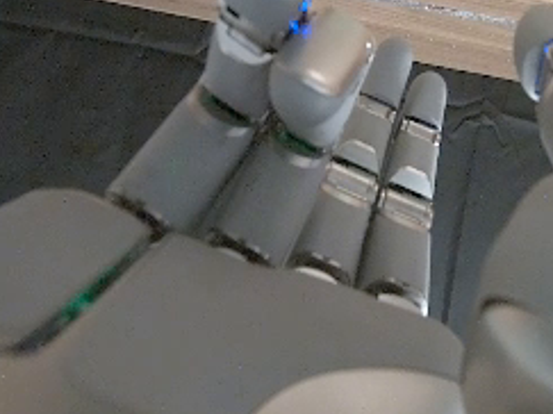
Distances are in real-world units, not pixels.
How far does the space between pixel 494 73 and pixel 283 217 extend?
0.662 m

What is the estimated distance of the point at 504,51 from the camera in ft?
1.745

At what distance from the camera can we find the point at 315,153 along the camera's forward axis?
0.338 feet

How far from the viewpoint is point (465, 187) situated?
71.0 centimetres

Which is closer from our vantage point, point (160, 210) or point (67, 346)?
point (67, 346)

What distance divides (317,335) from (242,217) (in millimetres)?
34

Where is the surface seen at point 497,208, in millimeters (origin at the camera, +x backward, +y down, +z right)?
(-707, 2, 326)

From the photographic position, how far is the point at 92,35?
74.6 centimetres

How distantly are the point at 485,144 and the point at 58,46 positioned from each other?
0.624 metres

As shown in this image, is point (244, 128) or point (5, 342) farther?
point (244, 128)

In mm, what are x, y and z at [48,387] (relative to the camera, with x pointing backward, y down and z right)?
(-59, 17, -22)

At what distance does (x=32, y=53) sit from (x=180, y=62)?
0.680 feet

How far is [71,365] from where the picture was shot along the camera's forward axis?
0.202 feet

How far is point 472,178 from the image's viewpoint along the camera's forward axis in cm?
70.8

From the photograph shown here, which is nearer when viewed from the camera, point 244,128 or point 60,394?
point 60,394

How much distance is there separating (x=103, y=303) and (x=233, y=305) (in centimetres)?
1.5

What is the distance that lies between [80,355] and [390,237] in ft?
0.256

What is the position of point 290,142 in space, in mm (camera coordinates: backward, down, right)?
(-102, -12, 3)

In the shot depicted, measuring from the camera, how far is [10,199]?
0.796m

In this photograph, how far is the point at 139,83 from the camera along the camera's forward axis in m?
0.748

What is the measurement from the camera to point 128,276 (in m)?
0.071
